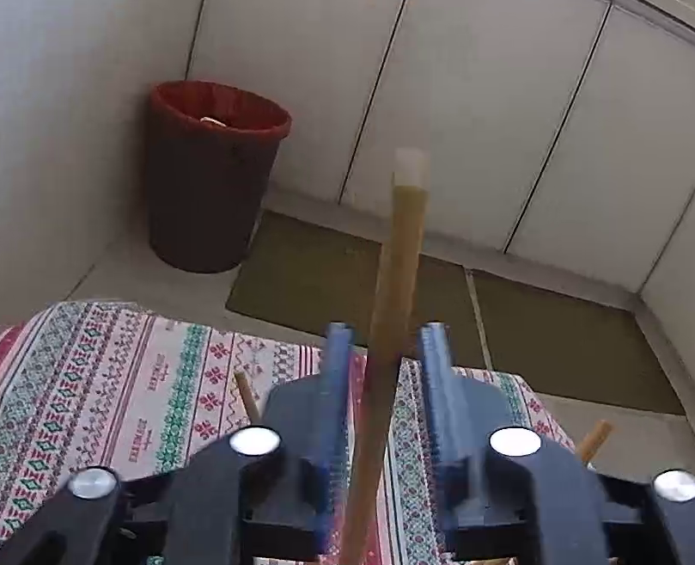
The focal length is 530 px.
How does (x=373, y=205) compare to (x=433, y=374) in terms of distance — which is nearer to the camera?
(x=433, y=374)

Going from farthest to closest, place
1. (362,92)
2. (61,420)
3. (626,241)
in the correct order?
(626,241) > (362,92) > (61,420)

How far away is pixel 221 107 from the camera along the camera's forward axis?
3.283 ft

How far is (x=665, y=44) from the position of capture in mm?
902

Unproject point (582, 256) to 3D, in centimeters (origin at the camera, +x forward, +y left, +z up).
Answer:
(121.1, -57.3, 5.3)

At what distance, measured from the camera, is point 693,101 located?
0.958 metres

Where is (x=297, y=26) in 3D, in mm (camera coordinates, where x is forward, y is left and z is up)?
(971, 107, 508)

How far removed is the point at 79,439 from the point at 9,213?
361 millimetres

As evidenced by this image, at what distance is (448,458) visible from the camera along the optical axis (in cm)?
8.1

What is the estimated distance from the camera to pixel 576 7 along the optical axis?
35.07 inches

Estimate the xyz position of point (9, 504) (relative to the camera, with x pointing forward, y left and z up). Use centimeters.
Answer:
(28.6, 23.1, -15.9)

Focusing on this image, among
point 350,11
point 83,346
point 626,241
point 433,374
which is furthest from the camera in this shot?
point 626,241

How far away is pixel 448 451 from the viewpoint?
0.082 meters

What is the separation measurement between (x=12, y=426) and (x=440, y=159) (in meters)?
0.971

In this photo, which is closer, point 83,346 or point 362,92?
point 83,346

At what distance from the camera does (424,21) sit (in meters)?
0.945

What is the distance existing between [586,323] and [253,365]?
3.306 feet

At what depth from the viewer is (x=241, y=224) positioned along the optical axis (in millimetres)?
979

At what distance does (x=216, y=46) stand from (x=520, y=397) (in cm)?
90.3

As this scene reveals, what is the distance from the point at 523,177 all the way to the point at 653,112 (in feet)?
1.116

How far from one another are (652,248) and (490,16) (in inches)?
27.86

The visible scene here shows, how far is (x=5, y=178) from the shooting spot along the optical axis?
0.529m

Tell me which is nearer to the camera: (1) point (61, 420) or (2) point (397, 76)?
(1) point (61, 420)
